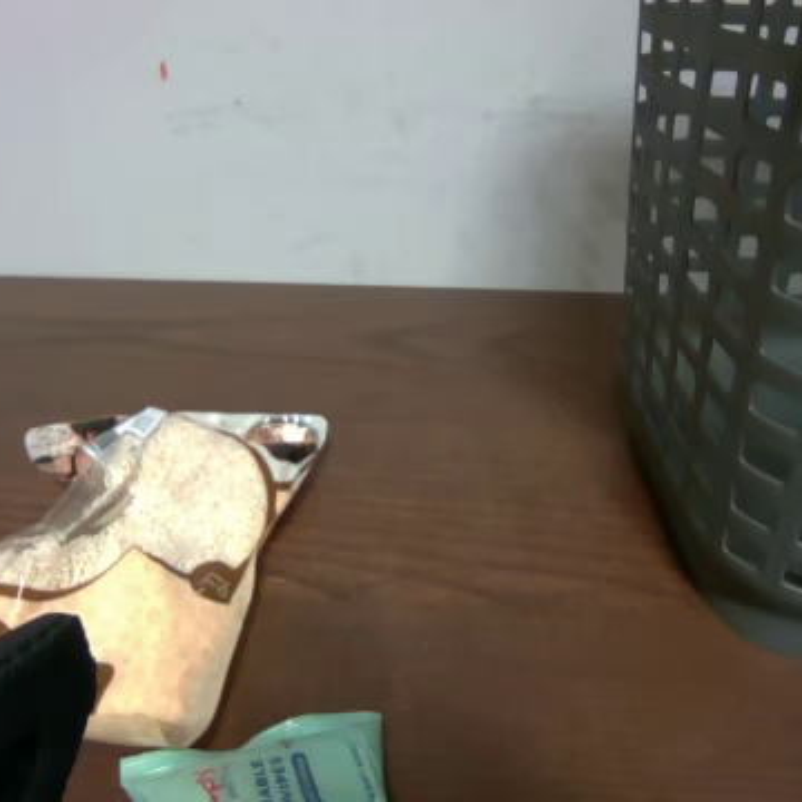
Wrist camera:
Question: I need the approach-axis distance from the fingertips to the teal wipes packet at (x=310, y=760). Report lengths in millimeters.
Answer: I'd say 83 millimeters.

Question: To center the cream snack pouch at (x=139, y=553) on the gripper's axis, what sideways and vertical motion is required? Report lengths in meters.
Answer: Aligning the claw with the cream snack pouch at (x=139, y=553) in the tool frame takes 0.127 meters to the left and 0.124 meters down.

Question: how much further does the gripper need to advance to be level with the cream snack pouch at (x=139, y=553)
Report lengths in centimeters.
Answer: 18.1 centimeters along the approach axis.

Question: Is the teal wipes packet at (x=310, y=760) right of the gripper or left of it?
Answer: Left, judging by the image.

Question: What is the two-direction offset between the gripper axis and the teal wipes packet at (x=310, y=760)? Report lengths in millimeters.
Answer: It's 38 millimeters to the left and 128 millimeters down in the gripper's frame.

